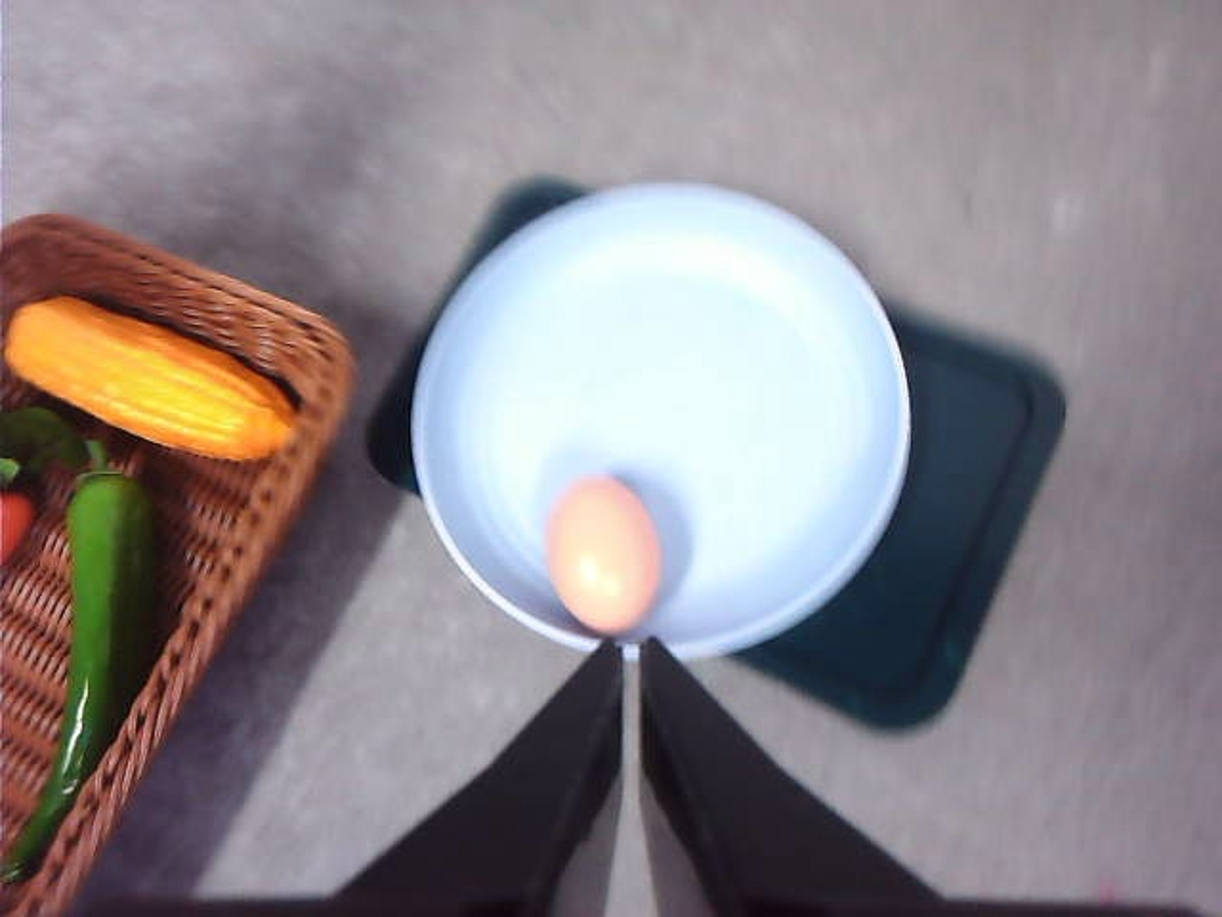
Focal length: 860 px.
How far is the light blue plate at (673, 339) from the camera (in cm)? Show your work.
Physical size: about 19.8 cm
Edge pixels: (413, 421), (907, 421)
Size in the image = 907 - 413 = 494 px
Depth = focal length * physical size / size in the image = 860 * 19.8 / 494 = 34.5 cm
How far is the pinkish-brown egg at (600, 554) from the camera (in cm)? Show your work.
Physical size: about 4.2 cm
Edge pixels: (548, 554), (659, 554)
Size in the image = 659 - 548 = 111 px
Depth = focal length * physical size / size in the image = 860 * 4.2 / 111 = 32.5 cm
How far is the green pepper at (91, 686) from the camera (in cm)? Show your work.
Physical size: about 13.0 cm
Edge pixels: (67, 812), (131, 478)
Size in the image = sqrt((131 - 67)^2 + (812 - 478)^2) = 340 px
Depth = focal length * physical size / size in the image = 860 * 13.0 / 340 = 32.9 cm
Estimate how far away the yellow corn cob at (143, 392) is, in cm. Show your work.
Physical size: about 4.5 cm
Edge pixels: (129, 429), (168, 330)
Size in the image = sqrt((168 - 129)^2 + (429 - 330)^2) = 106 px
Depth = focal length * physical size / size in the image = 860 * 4.5 / 106 = 36.5 cm
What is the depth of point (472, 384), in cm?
37.7
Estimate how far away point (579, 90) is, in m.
0.441
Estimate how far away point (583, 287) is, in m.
0.389
